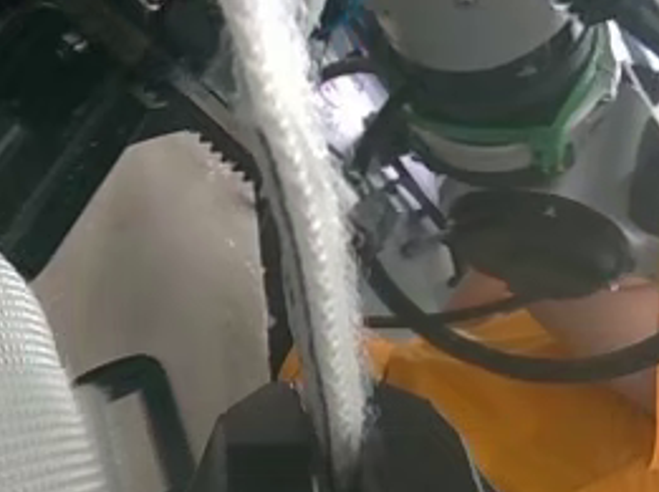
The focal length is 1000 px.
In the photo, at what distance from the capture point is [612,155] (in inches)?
12.53

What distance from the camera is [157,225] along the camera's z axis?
0.305 meters

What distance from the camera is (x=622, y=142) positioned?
318mm

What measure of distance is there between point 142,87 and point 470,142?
0.165 meters

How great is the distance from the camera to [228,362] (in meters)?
0.304

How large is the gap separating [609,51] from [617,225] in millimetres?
59

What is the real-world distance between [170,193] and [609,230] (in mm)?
139

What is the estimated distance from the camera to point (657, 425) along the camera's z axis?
0.935 metres

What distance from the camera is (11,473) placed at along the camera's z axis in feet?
0.291

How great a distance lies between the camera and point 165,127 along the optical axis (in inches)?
6.56

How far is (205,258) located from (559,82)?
0.398 ft

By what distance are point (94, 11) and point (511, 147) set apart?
177mm

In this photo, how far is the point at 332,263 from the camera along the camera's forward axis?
7.5cm

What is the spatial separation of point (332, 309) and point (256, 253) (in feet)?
0.980

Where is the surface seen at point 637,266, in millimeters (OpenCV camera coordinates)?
(97, 7, 327)

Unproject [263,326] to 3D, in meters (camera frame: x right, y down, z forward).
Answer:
(-0.023, 0.028, 0.346)

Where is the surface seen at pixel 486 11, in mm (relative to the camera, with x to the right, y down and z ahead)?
(38, -57, 257)

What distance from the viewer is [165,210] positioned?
1.032 feet
